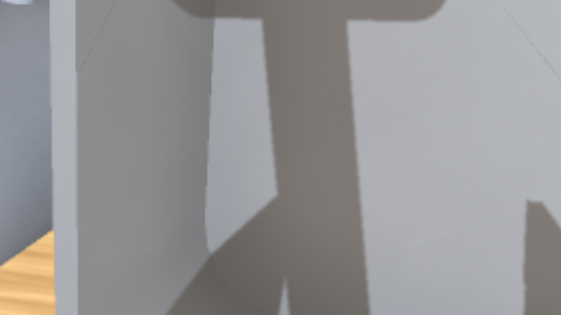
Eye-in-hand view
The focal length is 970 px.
Along the viewing direction, how far away is pixel 158,31? The camera is 10.0 in from pixel 158,31.
What depth would a depth sensor at the camera report for pixel 305,130? Its depth is about 11.3 in.
Give me the range from the camera to pixel 227,227. The camera is 12.1 in from pixel 227,227.
